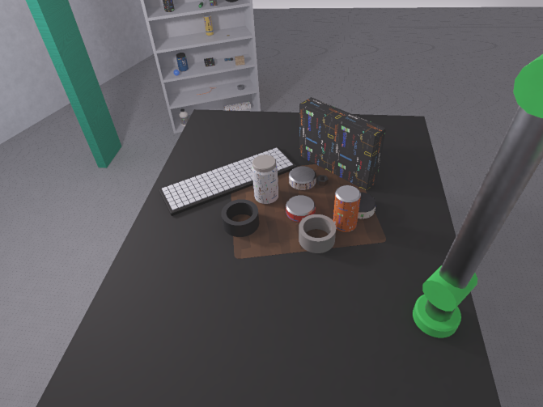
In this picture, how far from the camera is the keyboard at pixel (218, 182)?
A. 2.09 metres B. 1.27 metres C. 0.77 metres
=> B
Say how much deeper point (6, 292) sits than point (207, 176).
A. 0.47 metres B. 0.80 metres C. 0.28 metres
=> B
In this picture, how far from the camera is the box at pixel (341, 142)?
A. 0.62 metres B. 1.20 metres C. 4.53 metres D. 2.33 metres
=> B
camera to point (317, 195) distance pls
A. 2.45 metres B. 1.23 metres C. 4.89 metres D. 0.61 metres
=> B
